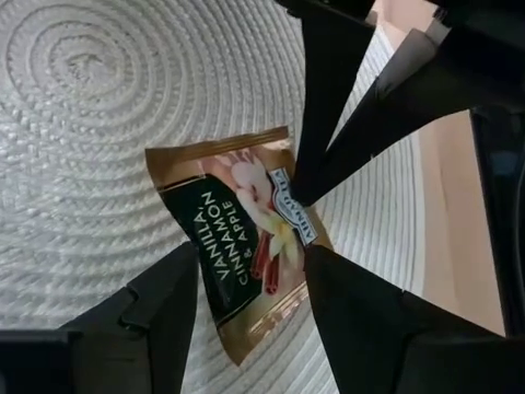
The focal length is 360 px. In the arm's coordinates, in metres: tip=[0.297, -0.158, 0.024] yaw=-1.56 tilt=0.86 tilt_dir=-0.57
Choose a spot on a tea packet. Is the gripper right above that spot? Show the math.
Tea packet: pixel (236, 251)
Where the gripper would land: (229, 269)
Error right in the picture ≈ 0.003 m
Error up in the picture ≈ 0.006 m
Picture right, in the arm's axes = (cos(yaw), sin(yaw)) = (cos(-1.56), sin(-1.56)) = (0.011, -1.000)
Picture up, in the arm's axes = (-sin(yaw), cos(yaw)) = (1.000, 0.011)
Move = error right · picture right + error up · picture up = 0.003 · (0.011, -1.000) + 0.006 · (1.000, 0.011) = (0.006, -0.003) m
Target = tip + move = (0.297, -0.158) + (0.006, -0.003) = (0.303, -0.161) m
Length of the move = √(0.006² + (-0.003)²) = 0.007 m
Lined up (within 0.02 m)? 0.007 < 0.02, so yes
